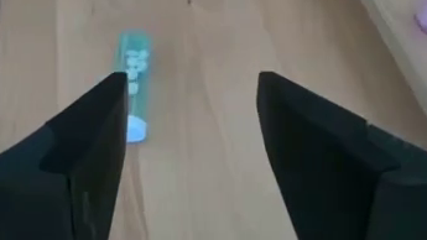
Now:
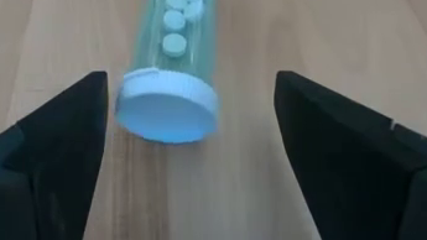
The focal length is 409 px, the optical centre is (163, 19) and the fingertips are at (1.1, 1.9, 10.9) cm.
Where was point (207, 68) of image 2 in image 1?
[146, 108]
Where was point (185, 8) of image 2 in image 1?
[137, 64]
